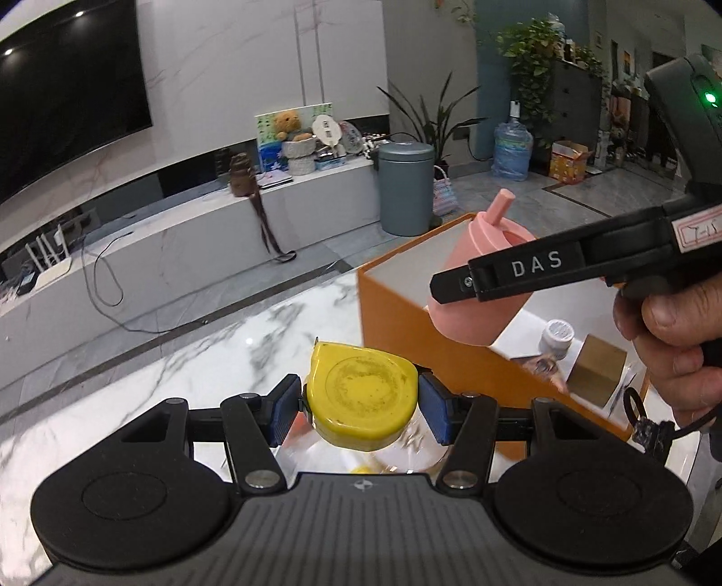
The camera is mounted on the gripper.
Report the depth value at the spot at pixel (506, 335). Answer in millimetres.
The depth is 402 mm.
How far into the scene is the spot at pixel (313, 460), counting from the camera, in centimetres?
I'd say 29.6 cm.
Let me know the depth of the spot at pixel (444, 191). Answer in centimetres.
Close to 158.7 cm.
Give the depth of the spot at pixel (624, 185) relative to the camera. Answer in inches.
Roughly 85.4 in from the viewpoint.
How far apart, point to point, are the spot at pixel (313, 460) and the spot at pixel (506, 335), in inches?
Approximately 10.9 in.
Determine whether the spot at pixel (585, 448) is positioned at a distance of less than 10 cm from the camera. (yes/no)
yes
